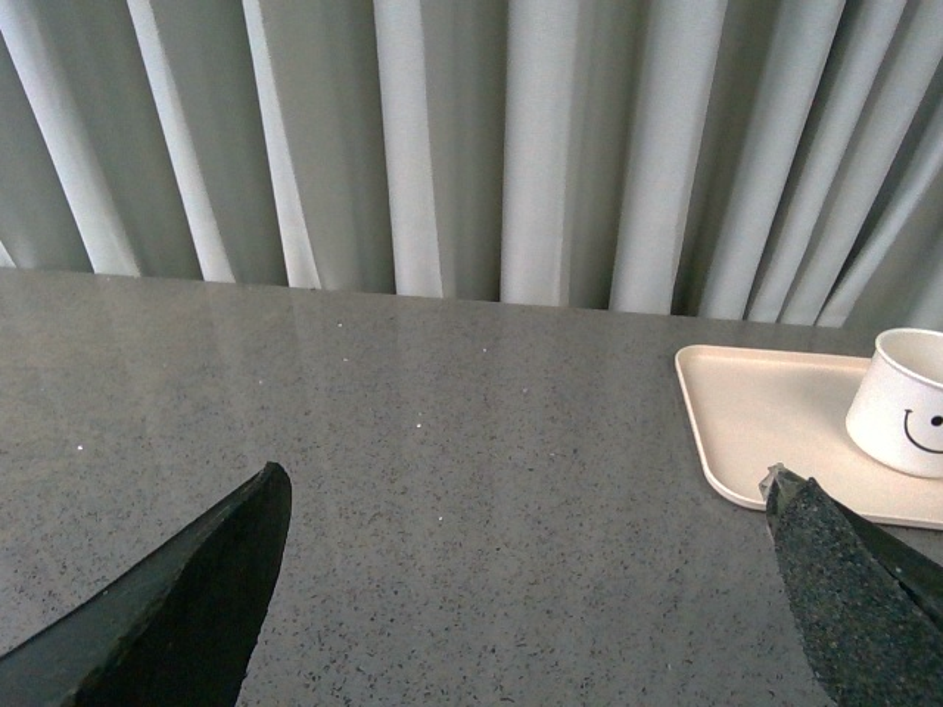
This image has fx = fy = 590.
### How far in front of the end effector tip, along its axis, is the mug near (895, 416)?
The mug near (895, 416): 266 millimetres.

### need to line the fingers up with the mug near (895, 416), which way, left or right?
The answer is right.

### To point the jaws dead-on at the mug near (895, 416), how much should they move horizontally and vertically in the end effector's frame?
The gripper should go 298 millimetres right and 174 millimetres down.

